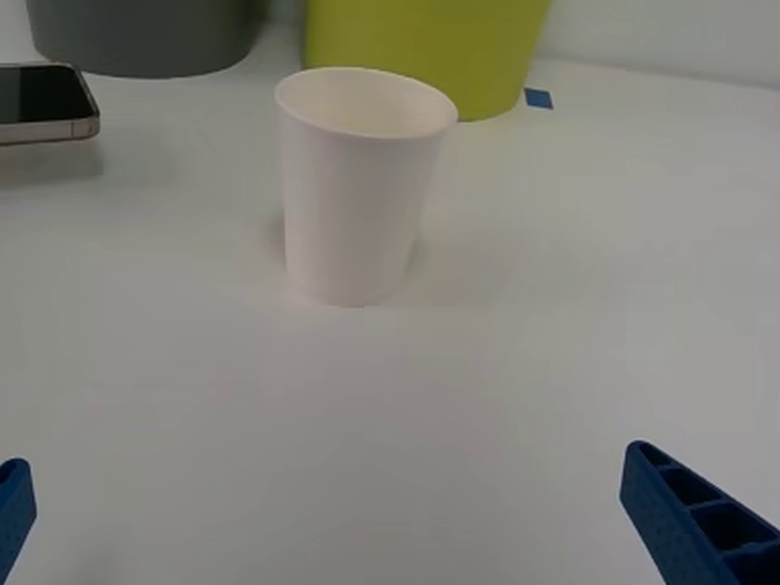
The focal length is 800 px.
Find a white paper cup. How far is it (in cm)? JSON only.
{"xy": [357, 170], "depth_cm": 29.1}
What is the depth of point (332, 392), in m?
0.292
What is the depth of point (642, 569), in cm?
23.9
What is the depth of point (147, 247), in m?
0.360
